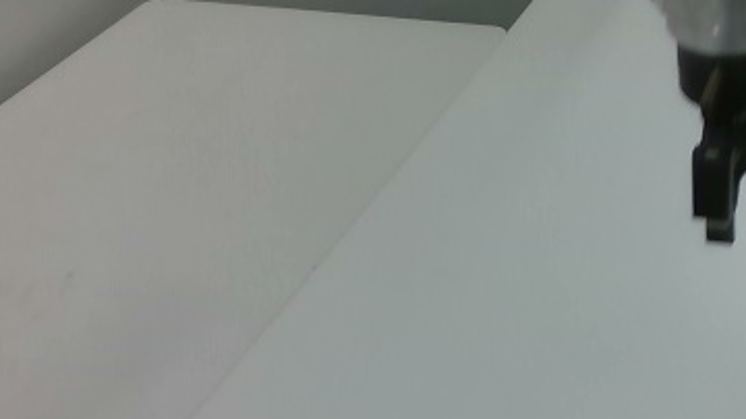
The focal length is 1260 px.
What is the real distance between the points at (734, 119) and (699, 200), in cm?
6.2
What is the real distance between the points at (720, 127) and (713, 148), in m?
0.023
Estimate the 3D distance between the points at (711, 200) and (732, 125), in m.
0.058
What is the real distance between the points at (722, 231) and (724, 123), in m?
0.089
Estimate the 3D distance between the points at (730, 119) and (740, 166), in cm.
4.3
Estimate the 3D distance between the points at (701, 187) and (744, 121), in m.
0.061
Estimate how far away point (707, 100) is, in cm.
88.5
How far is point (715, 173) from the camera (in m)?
0.887
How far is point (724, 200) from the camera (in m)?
0.899
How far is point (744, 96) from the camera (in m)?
0.876
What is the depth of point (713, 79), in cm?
87.0
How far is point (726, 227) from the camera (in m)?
0.939
